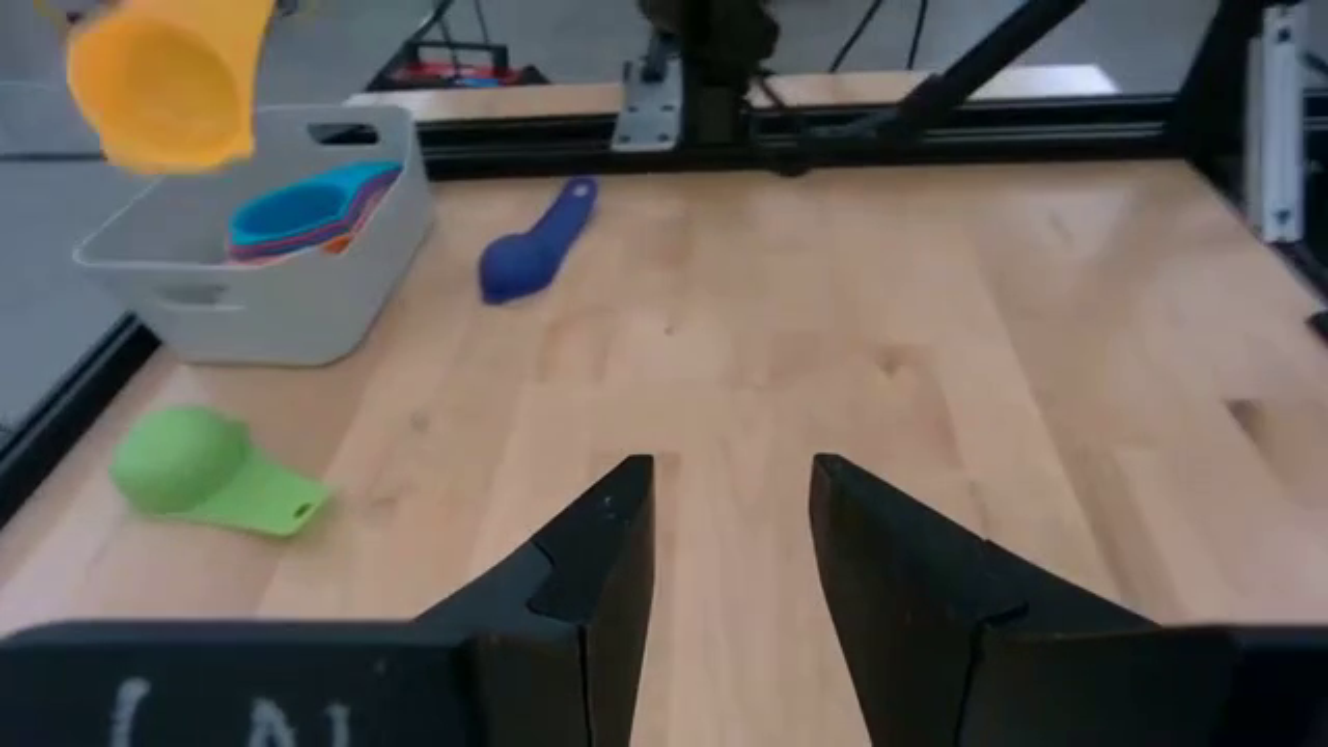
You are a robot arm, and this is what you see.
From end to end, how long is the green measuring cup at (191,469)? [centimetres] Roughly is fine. 10
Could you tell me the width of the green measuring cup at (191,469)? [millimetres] 54
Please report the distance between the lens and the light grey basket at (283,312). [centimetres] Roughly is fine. 38
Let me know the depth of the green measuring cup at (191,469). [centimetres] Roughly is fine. 34
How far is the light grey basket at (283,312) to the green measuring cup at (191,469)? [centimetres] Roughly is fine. 10
